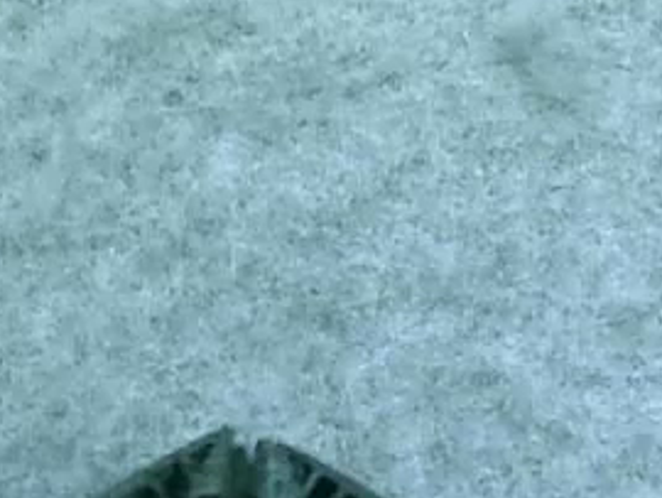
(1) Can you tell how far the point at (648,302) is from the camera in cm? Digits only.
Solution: 18.3
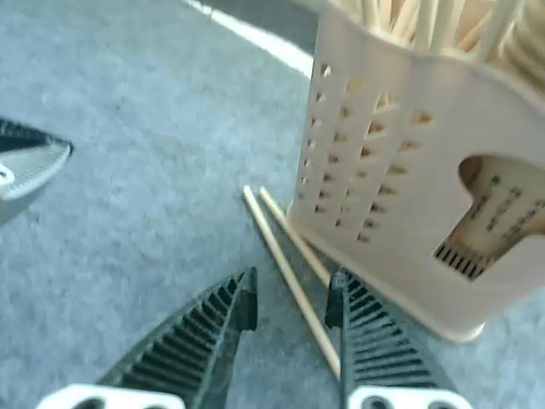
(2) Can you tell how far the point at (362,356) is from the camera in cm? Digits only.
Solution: 8.7
